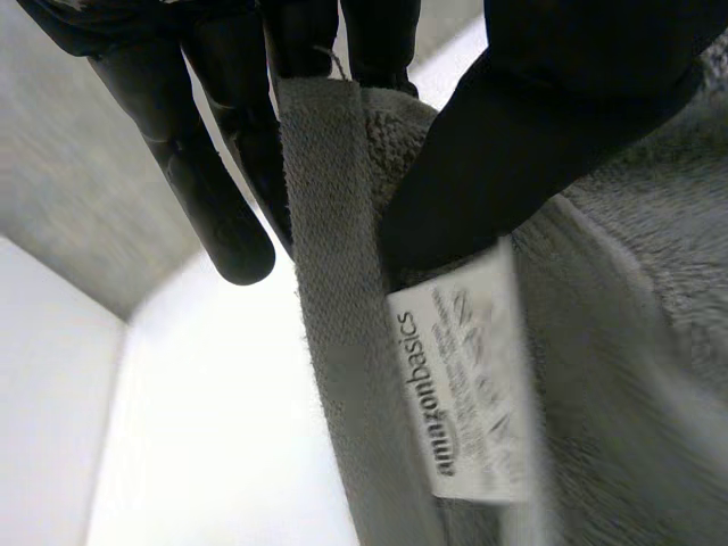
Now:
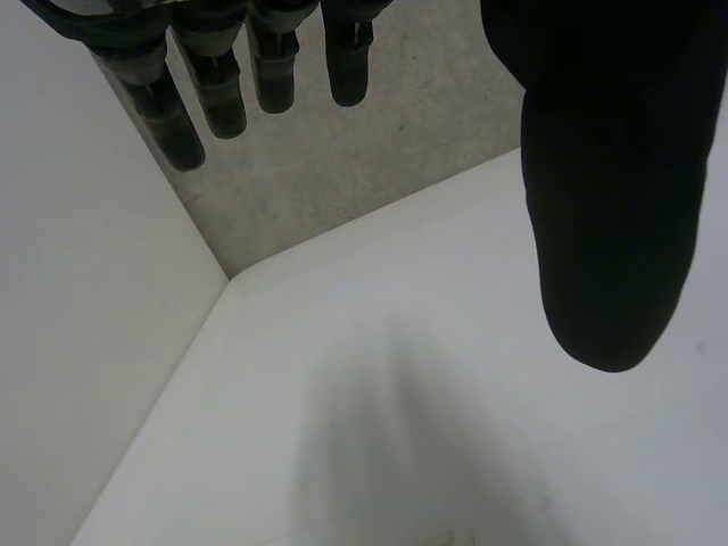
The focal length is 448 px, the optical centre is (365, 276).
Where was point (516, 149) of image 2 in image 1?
hidden
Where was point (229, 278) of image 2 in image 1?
[124, 319]
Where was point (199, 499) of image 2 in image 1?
out of view
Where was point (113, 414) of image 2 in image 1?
out of view
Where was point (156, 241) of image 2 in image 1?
[15, 317]
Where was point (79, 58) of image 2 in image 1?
out of view
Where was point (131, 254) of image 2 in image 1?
out of view
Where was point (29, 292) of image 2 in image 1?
out of view
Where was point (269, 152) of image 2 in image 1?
[121, 165]
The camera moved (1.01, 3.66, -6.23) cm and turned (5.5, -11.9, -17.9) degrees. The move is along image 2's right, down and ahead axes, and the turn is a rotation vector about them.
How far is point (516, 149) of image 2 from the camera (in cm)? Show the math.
Match in image 1: hidden, so can't triangulate
Depth by eye ≈ 68.2 cm
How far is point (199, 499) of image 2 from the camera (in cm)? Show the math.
Match in image 1: out of view, so can't triangulate
Depth by eye ≈ 28.2 cm
